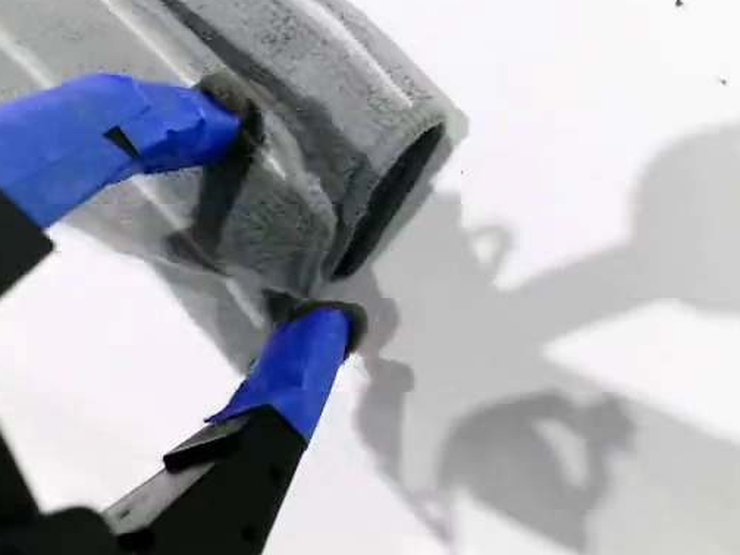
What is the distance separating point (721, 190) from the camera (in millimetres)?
141

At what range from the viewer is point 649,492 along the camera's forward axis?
16.8cm

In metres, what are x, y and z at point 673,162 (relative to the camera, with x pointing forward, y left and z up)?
(0.143, -0.067, 0.025)

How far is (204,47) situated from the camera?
16.1cm

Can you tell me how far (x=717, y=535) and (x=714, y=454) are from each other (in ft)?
0.073

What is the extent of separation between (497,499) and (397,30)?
128mm

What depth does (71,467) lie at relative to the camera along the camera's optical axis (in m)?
0.260

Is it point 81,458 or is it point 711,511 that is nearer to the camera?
point 711,511

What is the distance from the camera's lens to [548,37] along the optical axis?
14.5 cm

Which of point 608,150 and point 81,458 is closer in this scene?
point 608,150

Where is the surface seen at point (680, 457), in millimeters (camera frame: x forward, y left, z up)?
(162, -76, -44)

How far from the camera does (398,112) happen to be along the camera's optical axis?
0.490 feet

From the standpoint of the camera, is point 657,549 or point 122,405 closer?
point 657,549

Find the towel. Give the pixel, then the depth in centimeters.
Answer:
(289, 119), 15.9 centimeters

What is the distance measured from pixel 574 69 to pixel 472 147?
2.9 cm

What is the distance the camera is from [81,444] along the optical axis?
0.254 meters

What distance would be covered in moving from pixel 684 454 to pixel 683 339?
1.18 inches

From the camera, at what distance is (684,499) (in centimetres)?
16.5
